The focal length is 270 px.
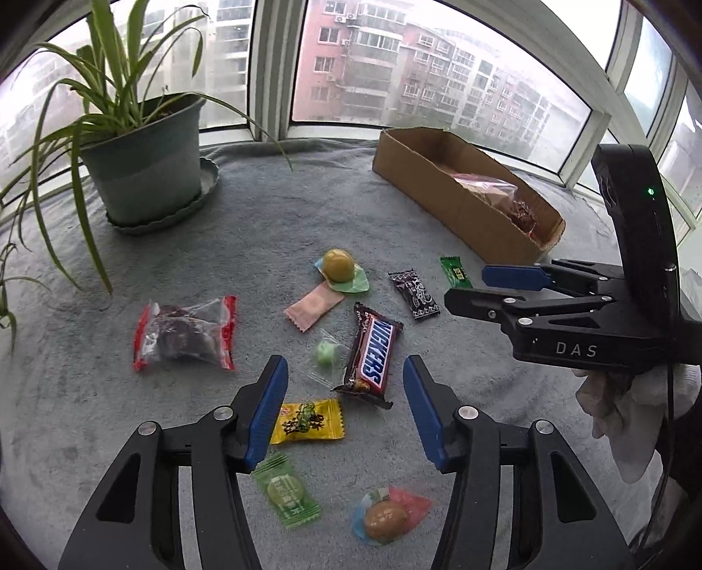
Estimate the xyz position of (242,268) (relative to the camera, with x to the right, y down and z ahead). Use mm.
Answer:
(-89, -20, 218)

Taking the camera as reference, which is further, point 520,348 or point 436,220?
point 436,220

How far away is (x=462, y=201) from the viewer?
0.872 feet

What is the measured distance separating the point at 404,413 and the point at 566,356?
11.4 centimetres

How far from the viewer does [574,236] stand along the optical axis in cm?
41.1

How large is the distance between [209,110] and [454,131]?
1.550 feet

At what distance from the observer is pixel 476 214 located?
259 mm

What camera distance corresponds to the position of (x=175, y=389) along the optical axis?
0.149 meters

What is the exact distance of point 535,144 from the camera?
0.518 metres

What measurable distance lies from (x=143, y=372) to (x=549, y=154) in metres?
0.970

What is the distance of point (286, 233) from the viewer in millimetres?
252

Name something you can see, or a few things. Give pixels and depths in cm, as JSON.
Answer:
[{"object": "grey tabletop", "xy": [271, 219], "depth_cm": 26.1}]

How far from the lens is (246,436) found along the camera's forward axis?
6.7cm

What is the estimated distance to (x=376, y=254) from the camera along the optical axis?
0.255m

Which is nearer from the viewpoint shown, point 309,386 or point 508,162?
point 309,386

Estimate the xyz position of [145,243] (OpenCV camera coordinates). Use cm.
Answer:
(-20.3, -4.9, 21.5)

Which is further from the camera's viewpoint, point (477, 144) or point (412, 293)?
point (477, 144)

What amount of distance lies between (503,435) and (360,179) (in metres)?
0.334
